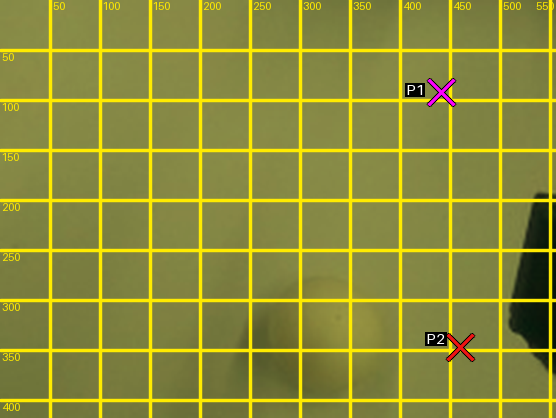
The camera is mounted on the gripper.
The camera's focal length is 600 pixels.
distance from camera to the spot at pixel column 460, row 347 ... 24.7 centimeters
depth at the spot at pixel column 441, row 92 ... 30.6 centimeters
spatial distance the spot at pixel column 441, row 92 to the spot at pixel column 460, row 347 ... 12.4 centimeters
